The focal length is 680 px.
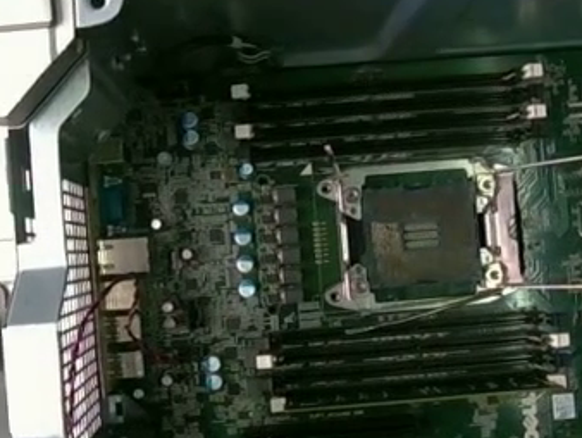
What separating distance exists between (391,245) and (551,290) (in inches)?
3.44

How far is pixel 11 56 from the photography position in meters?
0.203

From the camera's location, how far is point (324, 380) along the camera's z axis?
346 millimetres

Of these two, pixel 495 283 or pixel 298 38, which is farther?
pixel 495 283

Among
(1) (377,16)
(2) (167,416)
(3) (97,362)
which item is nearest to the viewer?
(1) (377,16)

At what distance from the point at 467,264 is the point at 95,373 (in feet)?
0.632

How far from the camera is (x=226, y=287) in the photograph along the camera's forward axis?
34.9 cm

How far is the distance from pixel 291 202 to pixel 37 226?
0.157 metres

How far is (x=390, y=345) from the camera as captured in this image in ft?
1.153

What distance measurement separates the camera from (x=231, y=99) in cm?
34.6

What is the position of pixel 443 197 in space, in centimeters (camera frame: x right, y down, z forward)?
(7.8, -1.1, 35.7)

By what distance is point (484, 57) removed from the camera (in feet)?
1.192

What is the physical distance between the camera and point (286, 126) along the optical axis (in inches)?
13.87

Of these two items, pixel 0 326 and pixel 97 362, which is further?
pixel 0 326

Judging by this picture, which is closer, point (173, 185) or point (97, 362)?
point (97, 362)

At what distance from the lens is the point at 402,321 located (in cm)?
35.3

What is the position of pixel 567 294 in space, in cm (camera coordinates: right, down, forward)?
(14.3, 3.9, 36.1)

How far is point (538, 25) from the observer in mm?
323

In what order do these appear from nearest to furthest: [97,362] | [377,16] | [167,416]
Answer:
[377,16] < [97,362] < [167,416]

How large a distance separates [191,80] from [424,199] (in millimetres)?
133

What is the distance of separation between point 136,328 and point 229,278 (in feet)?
0.175

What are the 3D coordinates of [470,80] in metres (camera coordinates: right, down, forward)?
(0.093, -0.072, 0.360)

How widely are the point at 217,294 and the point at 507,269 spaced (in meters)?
0.147
